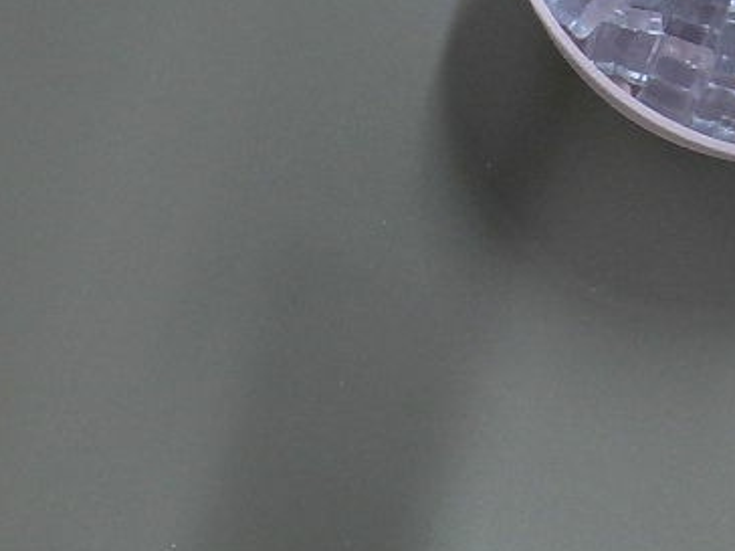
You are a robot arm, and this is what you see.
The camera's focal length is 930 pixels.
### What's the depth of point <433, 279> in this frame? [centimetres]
It's about 38.7 centimetres away.

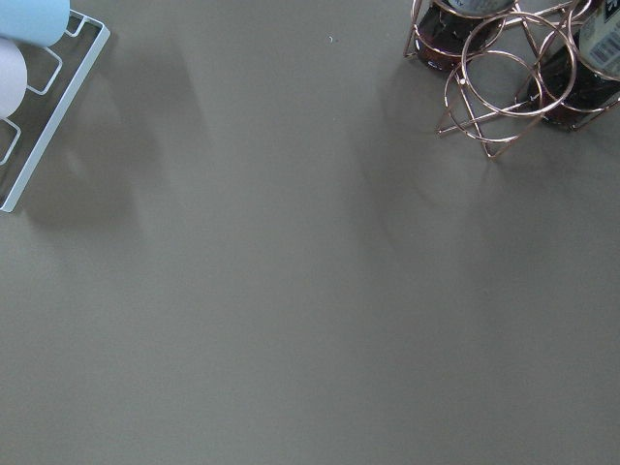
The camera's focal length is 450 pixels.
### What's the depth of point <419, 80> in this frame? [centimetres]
It's about 46.8 centimetres away.

